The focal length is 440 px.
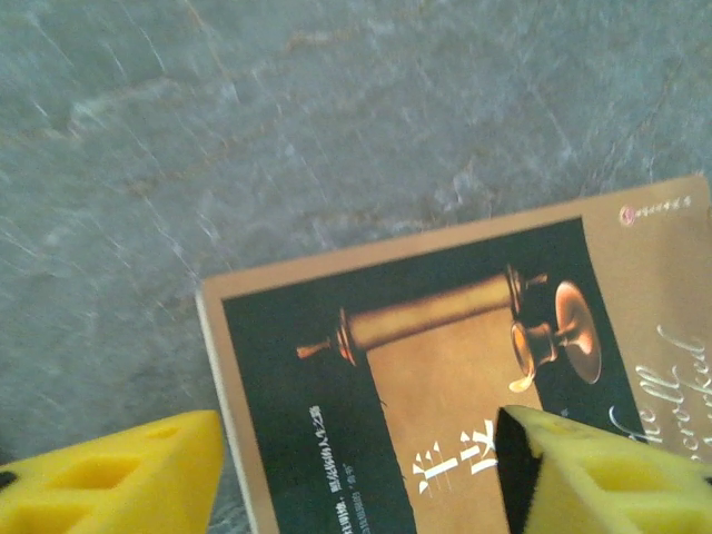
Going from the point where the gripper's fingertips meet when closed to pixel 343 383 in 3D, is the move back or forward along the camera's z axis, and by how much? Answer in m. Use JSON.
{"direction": "forward", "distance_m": 0.035}

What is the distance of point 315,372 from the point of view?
12.7cm

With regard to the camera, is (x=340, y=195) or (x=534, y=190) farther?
(x=534, y=190)

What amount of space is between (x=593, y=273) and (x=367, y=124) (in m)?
0.107

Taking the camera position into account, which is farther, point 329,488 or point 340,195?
point 340,195

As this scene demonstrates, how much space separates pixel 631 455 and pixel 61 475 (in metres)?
0.090

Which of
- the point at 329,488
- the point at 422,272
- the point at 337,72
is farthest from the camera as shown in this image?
the point at 337,72

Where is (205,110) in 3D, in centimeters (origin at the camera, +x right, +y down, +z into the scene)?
(-5.1, -5.6, 15.4)

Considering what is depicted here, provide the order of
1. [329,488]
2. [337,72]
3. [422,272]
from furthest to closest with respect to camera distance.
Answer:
[337,72] > [422,272] > [329,488]

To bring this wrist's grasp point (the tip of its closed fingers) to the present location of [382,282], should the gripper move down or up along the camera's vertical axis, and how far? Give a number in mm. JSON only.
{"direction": "up", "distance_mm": 30}

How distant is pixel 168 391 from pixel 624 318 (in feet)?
0.554

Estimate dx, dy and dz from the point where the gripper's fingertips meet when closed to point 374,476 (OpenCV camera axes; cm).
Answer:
(0.6, 2.6, 3.2)

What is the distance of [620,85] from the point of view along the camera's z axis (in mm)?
240

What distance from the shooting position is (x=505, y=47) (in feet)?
0.707

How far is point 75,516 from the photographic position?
0.061 metres

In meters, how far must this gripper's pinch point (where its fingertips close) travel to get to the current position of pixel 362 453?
0.038

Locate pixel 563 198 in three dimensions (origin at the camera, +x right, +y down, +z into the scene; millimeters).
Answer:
(99, -32, 203)

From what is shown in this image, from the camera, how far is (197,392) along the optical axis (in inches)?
5.18

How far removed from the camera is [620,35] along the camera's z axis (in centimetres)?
25.2

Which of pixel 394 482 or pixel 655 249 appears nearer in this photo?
pixel 394 482

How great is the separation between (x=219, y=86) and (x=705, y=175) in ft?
0.869

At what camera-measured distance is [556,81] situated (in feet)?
0.729

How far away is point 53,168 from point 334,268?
92mm

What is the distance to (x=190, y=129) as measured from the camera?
15.1 centimetres

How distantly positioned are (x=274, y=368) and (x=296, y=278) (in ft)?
0.090

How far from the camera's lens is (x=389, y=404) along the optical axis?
0.132 m

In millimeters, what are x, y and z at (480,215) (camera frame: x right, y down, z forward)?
(54, -22, 184)
